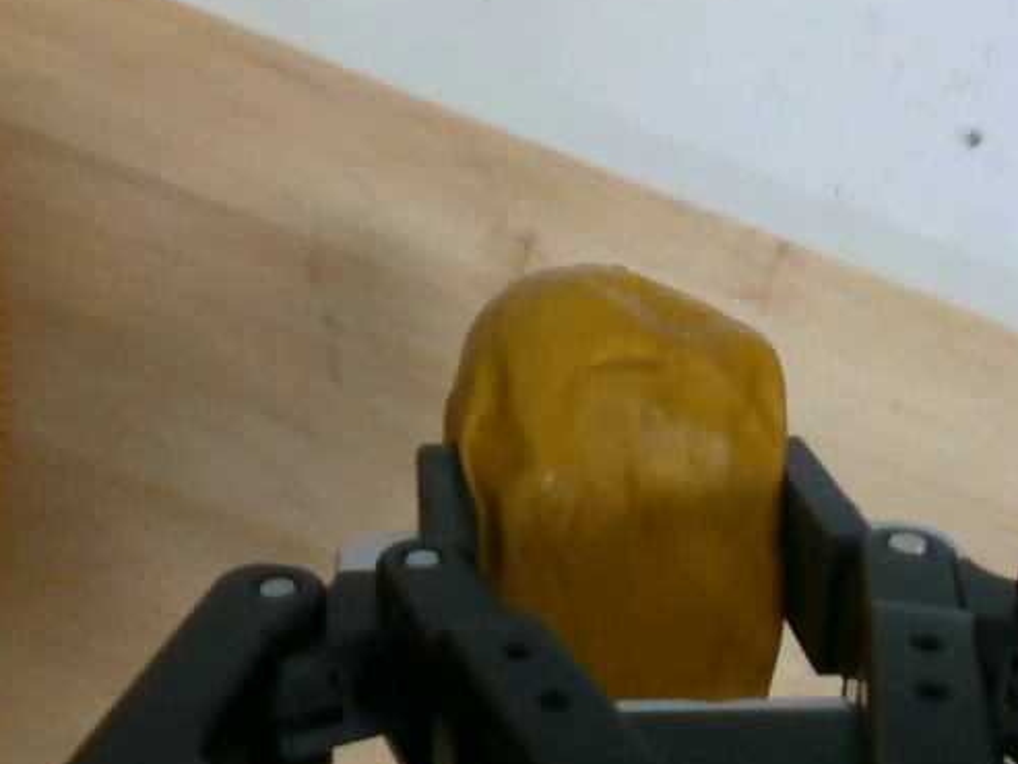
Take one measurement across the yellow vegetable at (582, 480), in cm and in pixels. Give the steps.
True size ≈ 4.4 cm
Opposite edges: (465, 477), (781, 487)
Size in pixels = √((781 - 465)² + (487 - 477)²) = 316 px
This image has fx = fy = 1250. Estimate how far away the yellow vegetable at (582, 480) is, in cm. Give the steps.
Distance = focal length × true size / size in pixels = 1250 × 4.4 / 316 = 17.4 cm
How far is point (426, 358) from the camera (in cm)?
32.1
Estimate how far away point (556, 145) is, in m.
0.35
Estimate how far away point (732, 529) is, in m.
0.17
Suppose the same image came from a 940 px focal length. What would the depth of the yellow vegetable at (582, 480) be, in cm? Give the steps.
Distance = focal length × true size / size in pixels = 940 × 4.4 / 316 = 13.1 cm
